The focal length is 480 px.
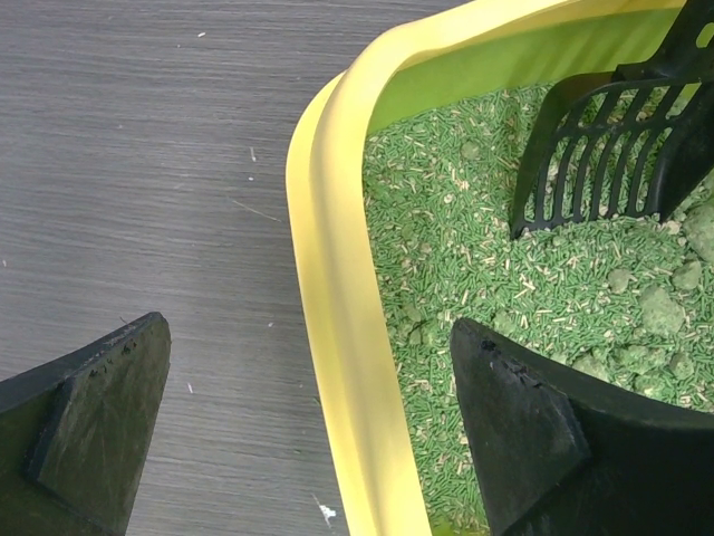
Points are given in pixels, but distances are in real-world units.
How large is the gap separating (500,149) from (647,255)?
0.108 metres

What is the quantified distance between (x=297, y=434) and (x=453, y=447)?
0.100 meters

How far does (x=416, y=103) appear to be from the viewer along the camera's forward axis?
0.298 metres

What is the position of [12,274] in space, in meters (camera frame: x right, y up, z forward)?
(-0.247, -0.004, 0.323)

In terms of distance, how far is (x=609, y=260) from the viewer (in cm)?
30.4

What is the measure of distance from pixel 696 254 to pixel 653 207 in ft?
0.129

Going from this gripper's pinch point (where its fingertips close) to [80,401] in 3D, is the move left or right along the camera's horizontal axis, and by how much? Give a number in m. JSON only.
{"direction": "left", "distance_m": 0.039}

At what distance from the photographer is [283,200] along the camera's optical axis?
33.0 centimetres

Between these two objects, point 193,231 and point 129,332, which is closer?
point 129,332

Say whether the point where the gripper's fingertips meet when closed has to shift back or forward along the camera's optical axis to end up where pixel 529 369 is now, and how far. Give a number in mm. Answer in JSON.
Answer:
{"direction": "back", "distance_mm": 47}

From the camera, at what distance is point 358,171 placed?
0.185m

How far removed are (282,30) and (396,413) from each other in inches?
11.21

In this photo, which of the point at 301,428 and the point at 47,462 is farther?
the point at 301,428

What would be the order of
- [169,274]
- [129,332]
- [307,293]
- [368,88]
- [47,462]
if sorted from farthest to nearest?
1. [169,274]
2. [307,293]
3. [368,88]
4. [129,332]
5. [47,462]

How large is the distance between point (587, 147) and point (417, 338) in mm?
145

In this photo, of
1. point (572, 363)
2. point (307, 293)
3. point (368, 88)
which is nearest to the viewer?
point (368, 88)

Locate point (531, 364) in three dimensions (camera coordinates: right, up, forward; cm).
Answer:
(3.7, -2.0, 10.5)

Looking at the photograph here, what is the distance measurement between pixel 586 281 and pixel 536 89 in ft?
0.407

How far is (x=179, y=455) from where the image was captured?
0.312 m

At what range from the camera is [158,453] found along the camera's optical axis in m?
0.312

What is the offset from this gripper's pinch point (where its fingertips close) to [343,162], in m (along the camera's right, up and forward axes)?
(0.010, 0.059, 0.036)

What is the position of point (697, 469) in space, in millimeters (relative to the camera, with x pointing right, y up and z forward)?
(38, -22, 56)

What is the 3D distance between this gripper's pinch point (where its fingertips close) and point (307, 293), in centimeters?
9.2

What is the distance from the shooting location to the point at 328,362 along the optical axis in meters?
0.232

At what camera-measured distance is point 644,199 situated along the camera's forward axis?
30.9cm

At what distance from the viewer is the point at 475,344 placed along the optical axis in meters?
0.128

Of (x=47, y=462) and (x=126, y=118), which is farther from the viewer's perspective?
(x=126, y=118)
